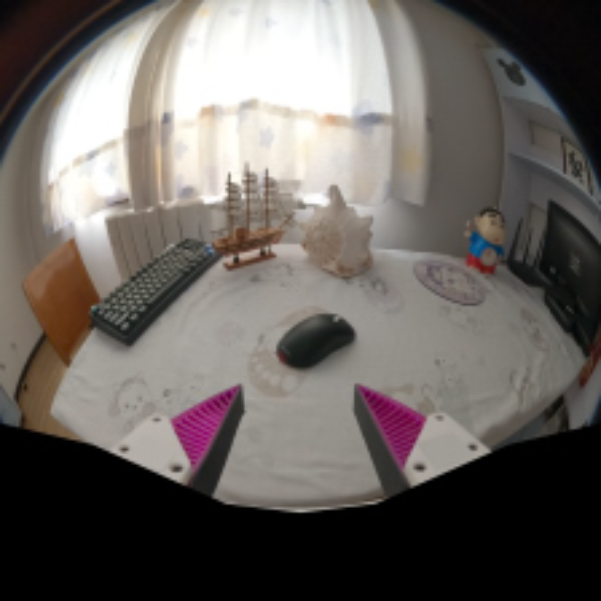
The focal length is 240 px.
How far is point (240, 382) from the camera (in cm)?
28.7
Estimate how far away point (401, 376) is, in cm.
30.2
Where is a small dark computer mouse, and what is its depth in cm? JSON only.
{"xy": [315, 339], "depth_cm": 32.8}
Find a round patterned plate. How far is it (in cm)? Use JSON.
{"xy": [452, 283], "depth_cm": 52.9}
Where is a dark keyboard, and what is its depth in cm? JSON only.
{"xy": [138, 301], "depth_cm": 35.0}
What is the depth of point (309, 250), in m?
0.560
